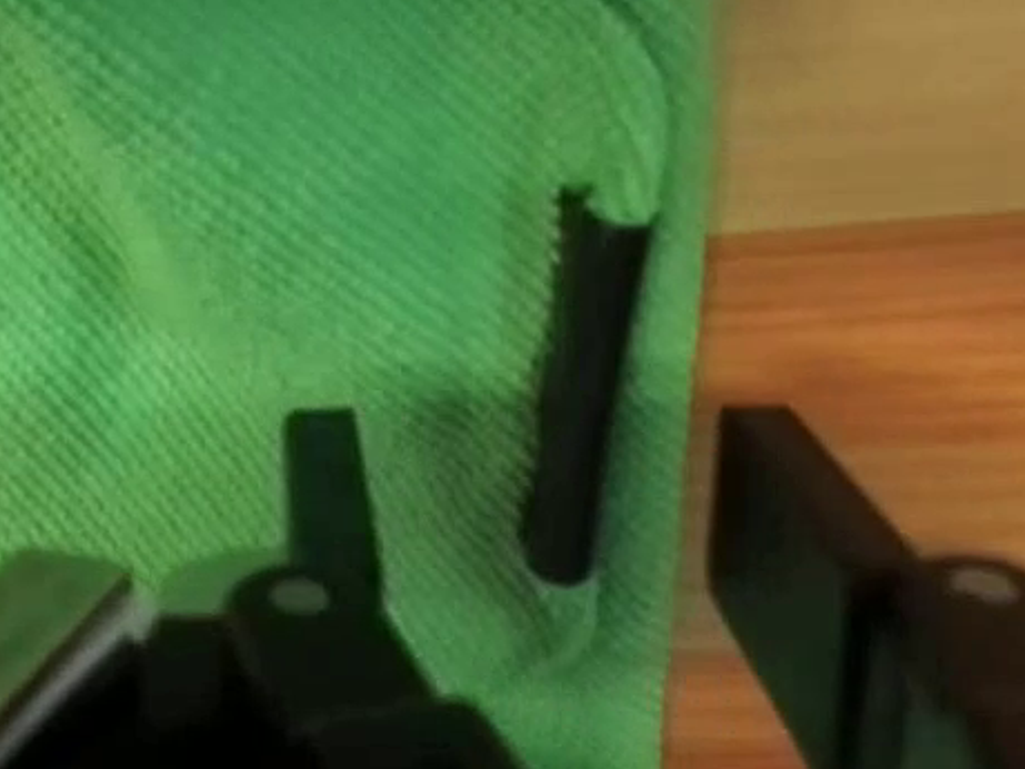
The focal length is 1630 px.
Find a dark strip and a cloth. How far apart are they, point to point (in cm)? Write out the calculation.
Dark strip: at (584, 391), depth ≈ 19.2 cm
Cloth: at (183, 47), depth ≈ 18.2 cm
Gap across the image ≈ 6.0 cm
Depth gap = 19.2 − 18.2 = 1.0 cm
Distance = √(gap across the image² + depth gap²) = √(6.0² + 1.0²) = 6.1 cm
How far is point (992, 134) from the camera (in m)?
0.188
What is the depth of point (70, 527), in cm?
20.9
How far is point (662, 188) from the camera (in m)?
0.187
